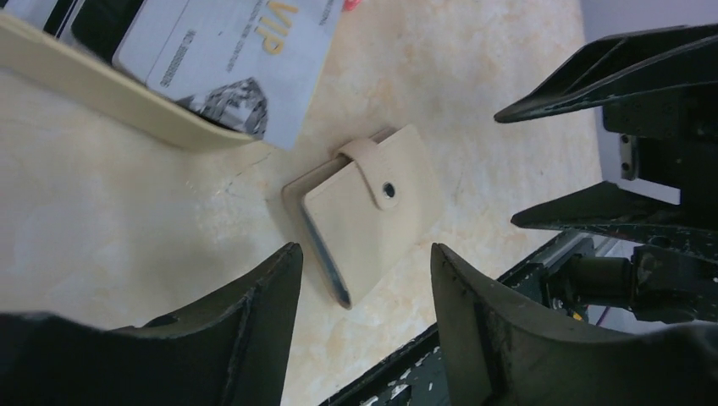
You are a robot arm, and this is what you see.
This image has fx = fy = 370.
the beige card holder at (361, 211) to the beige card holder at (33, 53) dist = 147 millimeters
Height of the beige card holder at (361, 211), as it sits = 24 millimeters
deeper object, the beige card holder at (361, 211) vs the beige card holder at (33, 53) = the beige card holder at (361, 211)
